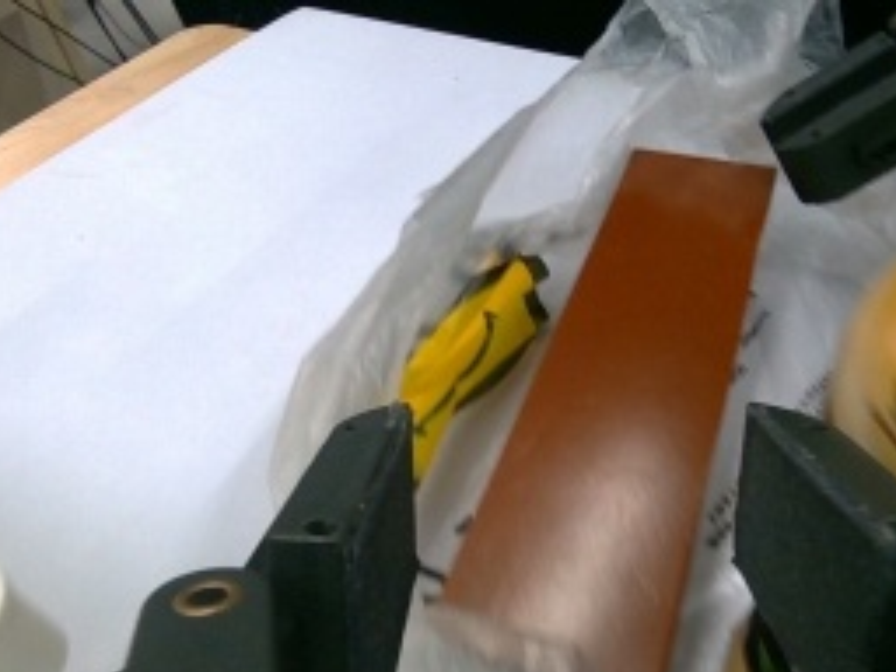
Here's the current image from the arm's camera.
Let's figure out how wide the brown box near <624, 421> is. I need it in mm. I'd estimate 46 millimeters.
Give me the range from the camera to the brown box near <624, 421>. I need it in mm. Maybe 182 millimeters.
